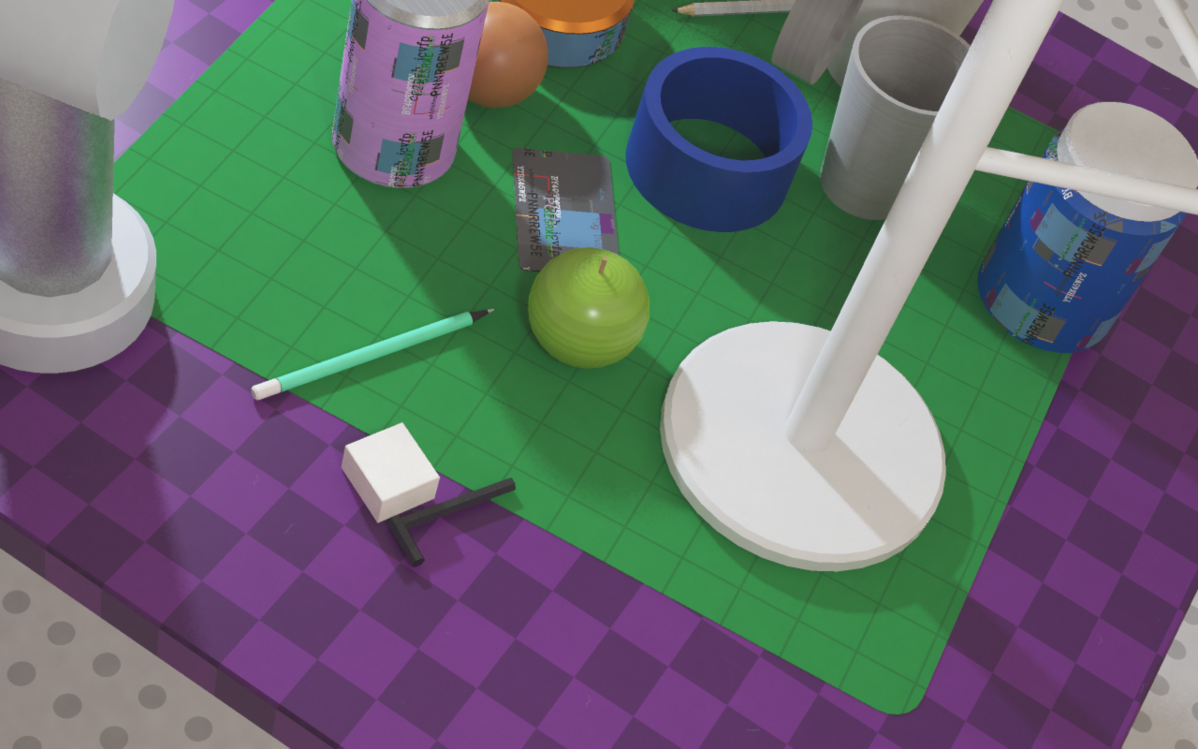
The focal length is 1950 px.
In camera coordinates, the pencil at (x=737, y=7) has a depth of 46 inches.
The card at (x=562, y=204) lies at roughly 41 inches from the camera.
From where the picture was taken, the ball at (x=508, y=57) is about 41 inches away.
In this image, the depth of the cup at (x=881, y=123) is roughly 40 inches.
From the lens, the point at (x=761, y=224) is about 42 inches away.
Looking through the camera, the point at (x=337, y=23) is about 43 inches away.
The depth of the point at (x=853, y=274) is 42 inches.
